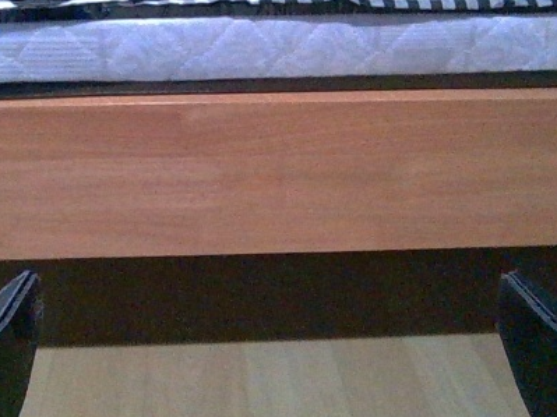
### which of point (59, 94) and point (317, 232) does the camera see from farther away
point (317, 232)

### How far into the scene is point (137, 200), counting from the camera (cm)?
48.3 cm

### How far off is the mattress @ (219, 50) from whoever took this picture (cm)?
44.4 cm

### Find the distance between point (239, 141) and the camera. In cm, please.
46.8 cm

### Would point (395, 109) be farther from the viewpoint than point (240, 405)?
no

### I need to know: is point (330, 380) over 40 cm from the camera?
yes

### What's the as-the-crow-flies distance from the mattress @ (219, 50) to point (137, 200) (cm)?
14.9 cm

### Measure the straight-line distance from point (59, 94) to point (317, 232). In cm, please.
26.2 cm

